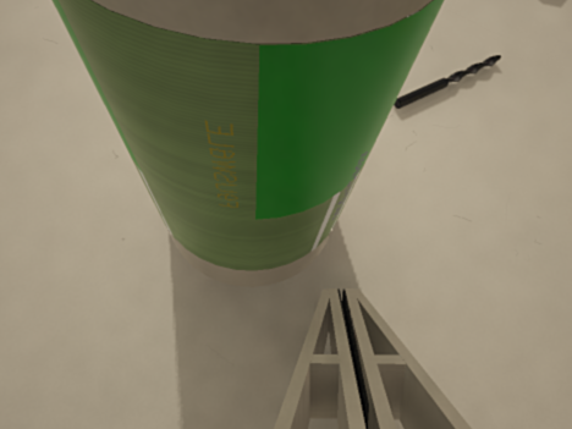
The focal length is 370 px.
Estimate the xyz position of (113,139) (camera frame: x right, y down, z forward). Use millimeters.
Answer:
(-56, -24, 121)

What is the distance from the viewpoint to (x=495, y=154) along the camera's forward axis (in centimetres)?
13.2

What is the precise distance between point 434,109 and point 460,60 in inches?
1.27

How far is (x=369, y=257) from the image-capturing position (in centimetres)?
11.0

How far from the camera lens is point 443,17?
0.541ft

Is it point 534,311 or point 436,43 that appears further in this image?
point 436,43

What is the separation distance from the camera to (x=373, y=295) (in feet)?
0.344

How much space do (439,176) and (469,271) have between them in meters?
0.034

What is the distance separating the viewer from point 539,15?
172 millimetres

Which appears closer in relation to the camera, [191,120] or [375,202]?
[191,120]

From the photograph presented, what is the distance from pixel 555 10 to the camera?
0.575 ft

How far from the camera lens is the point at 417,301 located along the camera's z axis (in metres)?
0.105

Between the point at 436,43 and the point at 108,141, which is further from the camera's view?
the point at 436,43

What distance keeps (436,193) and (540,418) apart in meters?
0.068

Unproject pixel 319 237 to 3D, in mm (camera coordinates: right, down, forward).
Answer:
(8, 6, 87)

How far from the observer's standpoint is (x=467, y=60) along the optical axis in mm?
154

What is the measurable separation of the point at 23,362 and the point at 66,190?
0.049 metres
